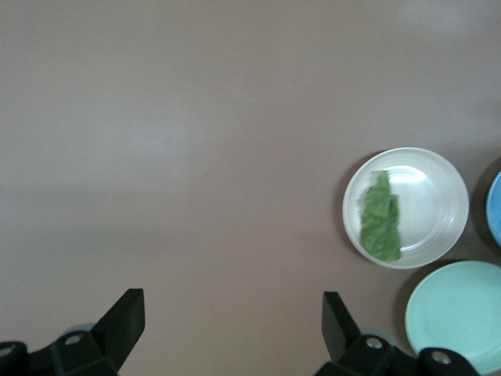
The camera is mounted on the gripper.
> how wide would u say the lettuce is
In inches, please. No need to be exact.
2
> What is the distance between the camera and the lettuce? In inches, please. No need to be exact.
19
> What depth does the camera see the beige plate at? In inches, please. No need to be exact.
20
> How long does the lettuce measure from end to end? In inches, please. No need to be exact.
6
> Using depth, how far is the lettuce @ [381, 220] from the beige plate @ [430, 207]? In inches, please. No need to be exact.
3
